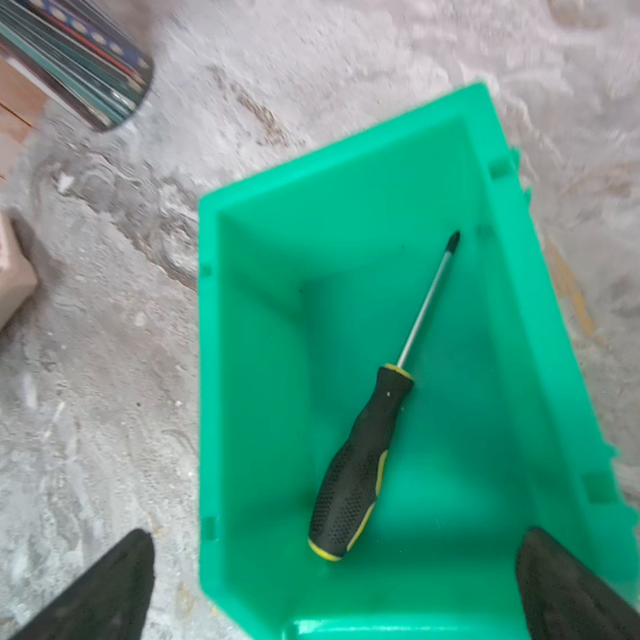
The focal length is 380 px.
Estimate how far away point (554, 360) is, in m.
0.107
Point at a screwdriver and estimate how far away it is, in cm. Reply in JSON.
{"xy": [360, 464], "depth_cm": 17.0}
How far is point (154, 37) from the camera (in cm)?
35.5
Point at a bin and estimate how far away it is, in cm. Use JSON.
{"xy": [251, 382], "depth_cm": 16.2}
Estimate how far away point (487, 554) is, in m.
0.162
